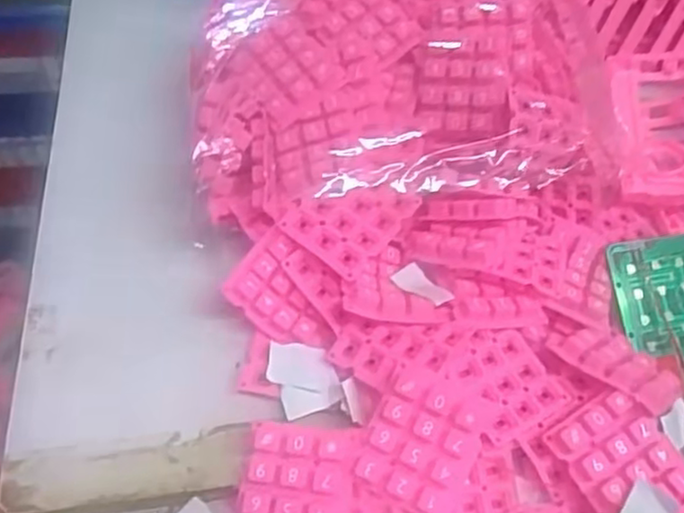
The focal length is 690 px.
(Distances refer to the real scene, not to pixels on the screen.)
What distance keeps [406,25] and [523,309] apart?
177 mm

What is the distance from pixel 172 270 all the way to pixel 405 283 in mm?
134

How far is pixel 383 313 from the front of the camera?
0.339 m

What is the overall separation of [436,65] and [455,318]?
5.86 inches

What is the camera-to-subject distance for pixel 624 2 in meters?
0.477

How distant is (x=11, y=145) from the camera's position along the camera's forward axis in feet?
3.687

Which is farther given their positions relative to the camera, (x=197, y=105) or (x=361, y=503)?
(x=197, y=105)

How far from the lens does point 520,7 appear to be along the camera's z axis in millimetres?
405

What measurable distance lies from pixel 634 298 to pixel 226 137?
0.240m

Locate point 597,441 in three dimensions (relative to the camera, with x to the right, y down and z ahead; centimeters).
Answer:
(12.1, 8.7, 32.7)

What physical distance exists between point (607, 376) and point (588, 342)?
2.2cm

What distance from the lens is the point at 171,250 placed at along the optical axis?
1.333ft

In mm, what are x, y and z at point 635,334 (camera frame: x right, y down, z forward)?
(160, 42, 374)

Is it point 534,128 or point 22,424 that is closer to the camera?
point 22,424

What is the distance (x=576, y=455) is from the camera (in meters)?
0.322

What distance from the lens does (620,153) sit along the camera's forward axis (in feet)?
1.301

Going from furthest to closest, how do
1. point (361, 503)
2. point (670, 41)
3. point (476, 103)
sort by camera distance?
point (670, 41)
point (476, 103)
point (361, 503)

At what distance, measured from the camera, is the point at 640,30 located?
1.606 ft

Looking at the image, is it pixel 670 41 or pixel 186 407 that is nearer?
pixel 186 407

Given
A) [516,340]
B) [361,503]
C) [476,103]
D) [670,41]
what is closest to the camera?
[361,503]

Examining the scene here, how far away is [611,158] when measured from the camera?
386mm

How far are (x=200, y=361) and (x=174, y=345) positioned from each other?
1.7 cm

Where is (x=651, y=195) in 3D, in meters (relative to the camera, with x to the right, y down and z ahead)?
(0.191, -0.038, 0.425)
